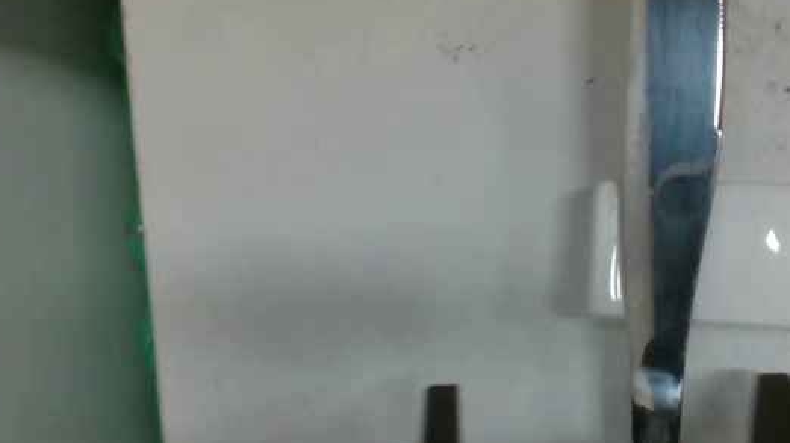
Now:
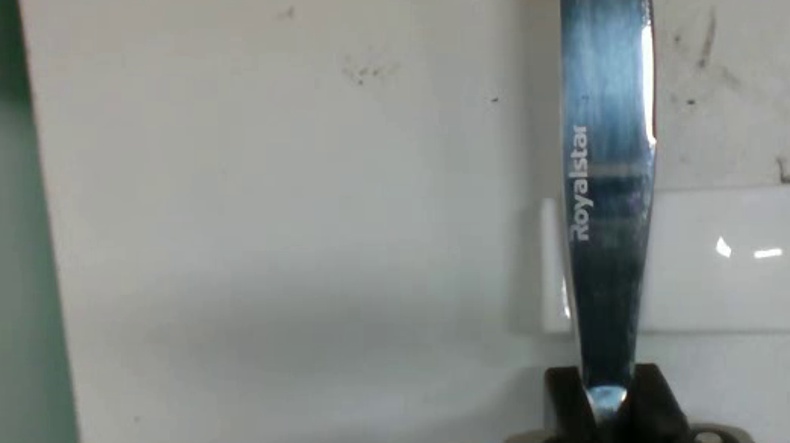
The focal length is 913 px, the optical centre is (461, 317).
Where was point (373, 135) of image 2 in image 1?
[464, 112]
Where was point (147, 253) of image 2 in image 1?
[234, 221]
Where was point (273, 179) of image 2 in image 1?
[362, 152]
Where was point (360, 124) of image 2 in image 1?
[453, 101]
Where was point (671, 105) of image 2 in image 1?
[768, 92]
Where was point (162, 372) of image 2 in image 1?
[244, 339]
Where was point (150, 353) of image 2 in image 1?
[233, 320]
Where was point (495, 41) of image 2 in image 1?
[592, 22]
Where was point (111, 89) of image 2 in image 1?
[204, 58]
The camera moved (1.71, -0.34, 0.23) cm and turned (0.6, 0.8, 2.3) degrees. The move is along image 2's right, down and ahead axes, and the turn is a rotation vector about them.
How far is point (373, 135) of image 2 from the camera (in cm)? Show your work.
Same point in image 1: (464, 112)
Lens distortion: small
Corrected for the turn = (464, 112) rotated by (-0.6, -0.8, -2.3) degrees = (443, 122)
Disparity in x = 443 - 373 = 70 px
Pixels from centre = 443 - 461 = -18 px
Depth = (focal length * move right - pixels from centre * move ahead) / disparity = (913 * 1.71 - (-18) * 0.23) / 70 = (1561.23 - (-4.14)) / 70 = 1565.37 / 70 = 22.4 cm
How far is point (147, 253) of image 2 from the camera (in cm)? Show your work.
Same point in image 1: (234, 221)
Lens distortion: small
Corrected for the turn = (234, 221) rotated by (-0.6, -0.8, -2.3) degrees = (217, 240)
Disparity in x = 217 - 147 = 70 px
Pixels from centre = 217 - 461 = -244 px
Depth = (focal length * move right - pixels from centre * move ahead) / disparity = (913 * 1.71 - (-244) * 0.23) / 70 = (1561.23 - (-56.12)) / 70 = 1617.35 / 70 = 23.1 cm
